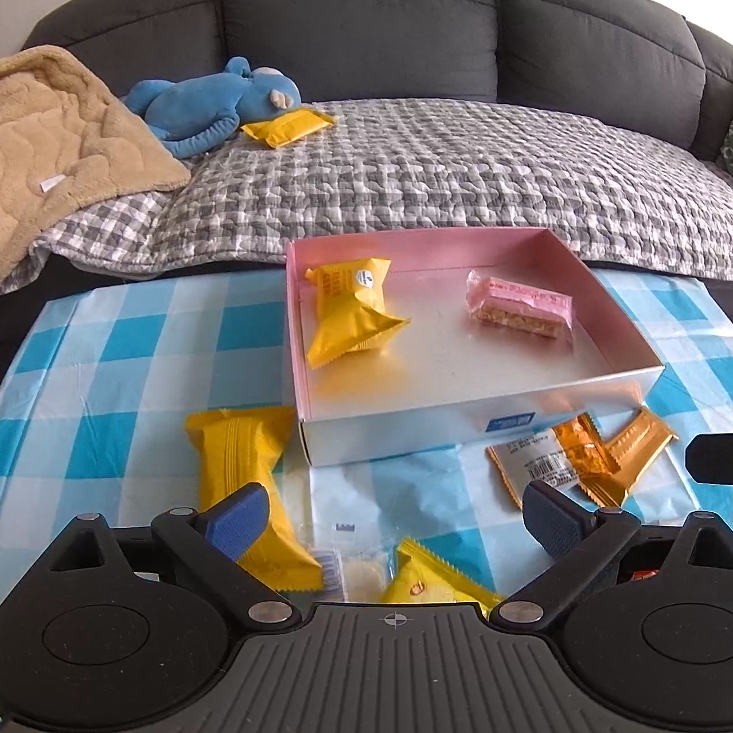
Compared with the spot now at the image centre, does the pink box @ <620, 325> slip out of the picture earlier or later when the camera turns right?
Later
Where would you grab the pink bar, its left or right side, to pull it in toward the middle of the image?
Left
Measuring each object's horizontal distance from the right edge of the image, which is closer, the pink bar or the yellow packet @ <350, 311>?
The pink bar
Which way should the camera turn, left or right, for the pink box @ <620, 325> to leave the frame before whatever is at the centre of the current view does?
Left
